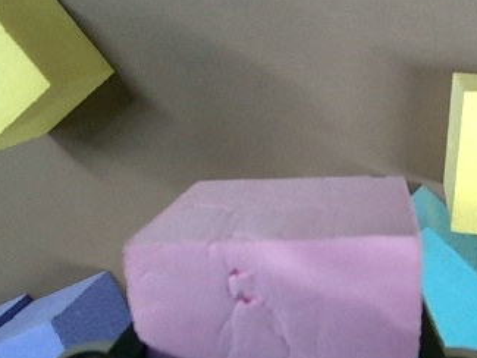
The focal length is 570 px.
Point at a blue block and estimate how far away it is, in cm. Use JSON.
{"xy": [470, 294], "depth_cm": 24.7}
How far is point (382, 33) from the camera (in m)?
0.289
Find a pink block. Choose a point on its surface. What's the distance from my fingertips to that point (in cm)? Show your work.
Where the fingertips would meet: at (290, 331), depth ≈ 16.4 cm
Pink block: at (273, 289), depth ≈ 11.5 cm
Forward = object depth - fingertip depth = 11.5 - 16.4 = -4.9 cm
Right of the fingertips ≈ 0.0 cm
Down from the fingertips ≈ -2.7 cm
Distance = √(forward² + right² + down²) = √((-4.9)² + 0.0² + (-2.7)²) = 5.6 cm
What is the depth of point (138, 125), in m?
0.319
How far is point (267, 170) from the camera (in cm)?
31.3
